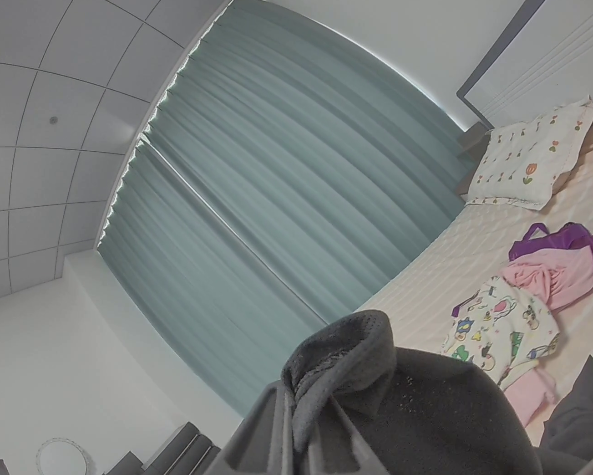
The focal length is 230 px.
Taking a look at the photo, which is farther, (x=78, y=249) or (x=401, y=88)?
(x=78, y=249)

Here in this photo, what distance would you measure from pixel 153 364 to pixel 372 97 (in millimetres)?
3114

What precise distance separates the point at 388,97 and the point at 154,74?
1.99m

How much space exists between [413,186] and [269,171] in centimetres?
103.2

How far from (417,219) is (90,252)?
141.98 inches

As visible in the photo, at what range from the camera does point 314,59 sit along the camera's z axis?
5.072 ft

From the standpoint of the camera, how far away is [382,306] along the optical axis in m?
1.10

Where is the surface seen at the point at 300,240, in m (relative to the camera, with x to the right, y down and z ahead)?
(0.028, 0.020, 1.766)

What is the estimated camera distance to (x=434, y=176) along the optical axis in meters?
1.46

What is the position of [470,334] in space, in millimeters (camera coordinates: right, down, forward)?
(351, 184, 383)

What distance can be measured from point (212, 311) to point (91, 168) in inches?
73.77

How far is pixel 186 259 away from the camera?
209.2 centimetres

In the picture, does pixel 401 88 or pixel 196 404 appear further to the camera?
pixel 196 404

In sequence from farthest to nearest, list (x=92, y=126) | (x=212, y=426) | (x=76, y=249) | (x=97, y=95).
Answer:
(x=76, y=249), (x=212, y=426), (x=92, y=126), (x=97, y=95)

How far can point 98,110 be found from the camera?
1.50 metres

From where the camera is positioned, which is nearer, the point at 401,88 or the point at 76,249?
the point at 401,88

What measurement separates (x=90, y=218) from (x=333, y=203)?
2679mm

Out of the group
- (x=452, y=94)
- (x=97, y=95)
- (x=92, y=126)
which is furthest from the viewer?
(x=92, y=126)

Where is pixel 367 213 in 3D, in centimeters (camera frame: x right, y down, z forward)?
(49.7, -16.8, 161.2)

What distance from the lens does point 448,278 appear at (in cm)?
76.7

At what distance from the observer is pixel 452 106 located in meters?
1.23

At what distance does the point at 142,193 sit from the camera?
213.9 centimetres

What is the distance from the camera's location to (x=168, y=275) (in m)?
2.19
